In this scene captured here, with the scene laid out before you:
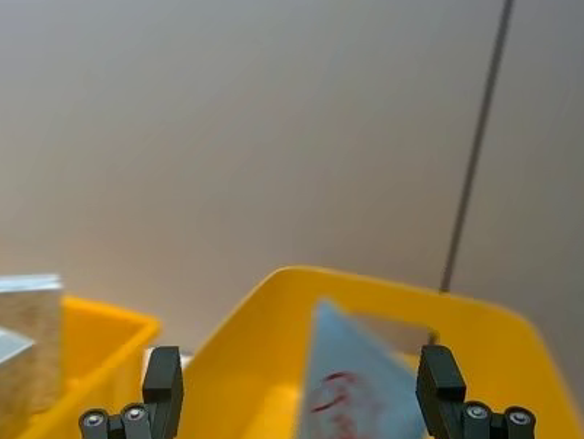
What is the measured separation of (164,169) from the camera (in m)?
0.507

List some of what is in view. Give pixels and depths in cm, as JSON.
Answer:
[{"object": "tube", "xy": [343, 404], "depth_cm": 22.5}]

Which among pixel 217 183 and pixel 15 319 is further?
pixel 217 183

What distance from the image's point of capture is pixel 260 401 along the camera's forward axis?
0.464 meters

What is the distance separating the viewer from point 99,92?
0.503 metres

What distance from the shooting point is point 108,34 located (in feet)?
1.607

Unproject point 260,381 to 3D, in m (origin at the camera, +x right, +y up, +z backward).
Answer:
(-0.026, -0.133, -0.461)

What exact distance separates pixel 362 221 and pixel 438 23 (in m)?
0.163

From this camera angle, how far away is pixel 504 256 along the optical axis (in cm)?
46.8

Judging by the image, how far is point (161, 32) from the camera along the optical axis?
18.92 inches

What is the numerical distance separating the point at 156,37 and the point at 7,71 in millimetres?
150

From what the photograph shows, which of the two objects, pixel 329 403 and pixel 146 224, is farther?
pixel 146 224

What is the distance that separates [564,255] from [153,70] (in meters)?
0.369

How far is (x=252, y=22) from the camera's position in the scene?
1.527 feet

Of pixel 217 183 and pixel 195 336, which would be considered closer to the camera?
pixel 217 183

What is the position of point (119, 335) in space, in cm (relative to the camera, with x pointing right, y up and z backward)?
(-13.8, -9.2, -44.6)

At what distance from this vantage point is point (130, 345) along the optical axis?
0.401m

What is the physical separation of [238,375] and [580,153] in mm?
303
